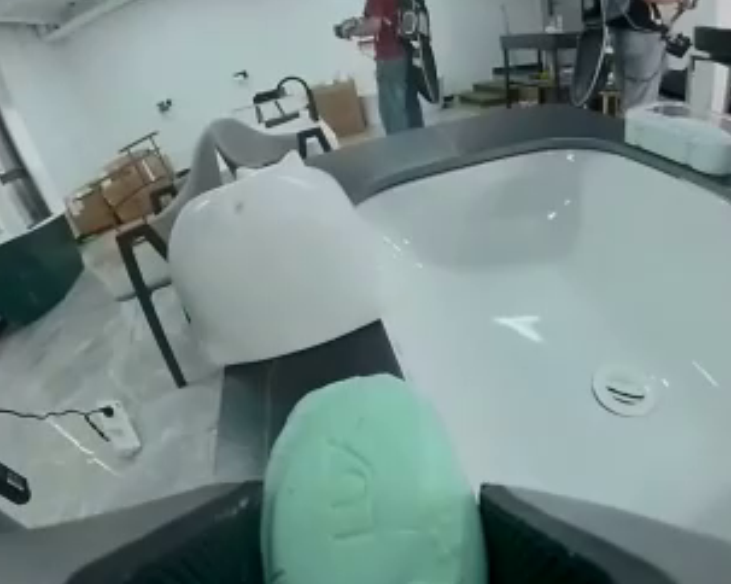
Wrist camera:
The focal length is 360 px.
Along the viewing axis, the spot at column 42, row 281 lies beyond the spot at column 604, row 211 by 6 feet.
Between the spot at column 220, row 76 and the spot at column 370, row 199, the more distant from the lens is the spot at column 220, row 76.
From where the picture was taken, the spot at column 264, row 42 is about 14 feet away.
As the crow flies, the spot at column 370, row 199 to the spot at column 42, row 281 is 10 feet.
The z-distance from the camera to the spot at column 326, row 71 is 15 feet.
